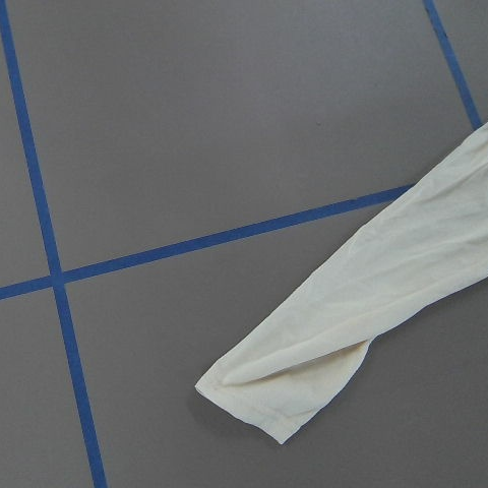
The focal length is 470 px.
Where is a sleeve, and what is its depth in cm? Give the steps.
Location: (434, 243)
Opposite edges: (344, 244), (407, 318)
Apparent size = sqrt((407 - 344)^2 + (318 - 244)^2) = 97 px
Physical size ≈ 7.8 cm
Distance from the camera = focal length * physical size / apparent size = 470 * 7.8 / 97 = 37.8 cm
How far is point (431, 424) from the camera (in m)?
0.381
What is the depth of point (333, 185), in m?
0.418
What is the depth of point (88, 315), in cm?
39.2
